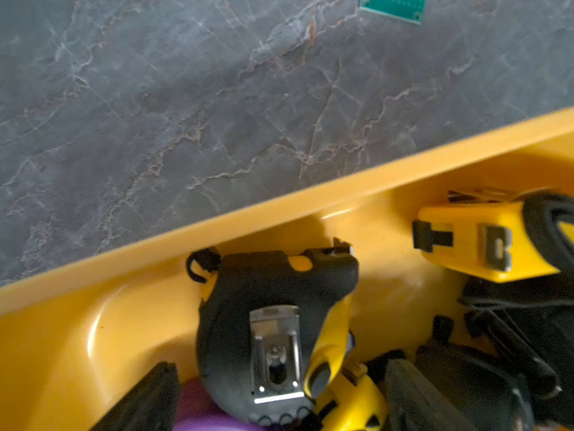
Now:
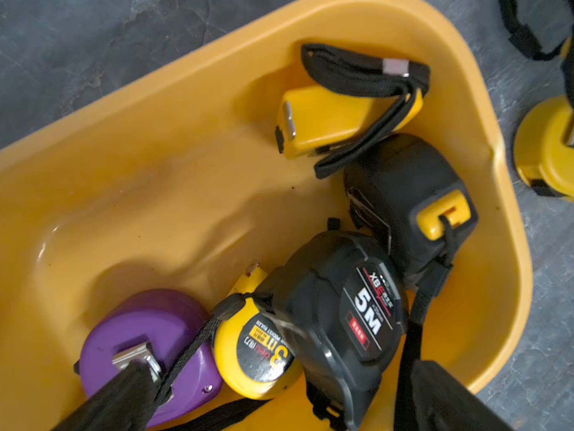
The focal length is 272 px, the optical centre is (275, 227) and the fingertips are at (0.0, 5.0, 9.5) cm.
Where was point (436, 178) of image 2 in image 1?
out of view
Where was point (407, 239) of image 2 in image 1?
out of view
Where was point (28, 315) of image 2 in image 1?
[73, 384]
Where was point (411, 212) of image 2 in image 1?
out of view
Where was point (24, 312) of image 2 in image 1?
[68, 380]
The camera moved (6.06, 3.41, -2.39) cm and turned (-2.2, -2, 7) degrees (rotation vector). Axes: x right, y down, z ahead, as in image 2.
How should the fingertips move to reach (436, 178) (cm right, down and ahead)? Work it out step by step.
In image 1: out of view, so can't triangulate
Depth ≈ 11.1 cm
Right of the camera ≈ 6.6 cm
Down from the camera ≈ -1.8 cm
Offset = (right, down, depth) - fingertips = (6.6, -1.8, 11.1) - (0.0, 5.0, 9.5) = (6.6, -6.8, 1.6) cm
Between the fingers? no
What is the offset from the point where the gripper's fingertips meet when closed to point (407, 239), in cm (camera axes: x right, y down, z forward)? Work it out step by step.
In image 1: out of view, so can't triangulate
Depth ≈ 11.4 cm
Right of the camera = (x - centre x) · depth / focal length = (407 - 275) · 11.4 / 272 = 5.5 cm
Down from the camera = (y - centre y) · depth / focal length = (239 - 227) · 11.4 / 272 = 0.5 cm
Offset = (right, down, depth) - fingertips = (5.5, 0.5, 11.4) - (0.0, 5.0, 9.5) = (5.5, -4.5, 1.9) cm
Between the fingers? no
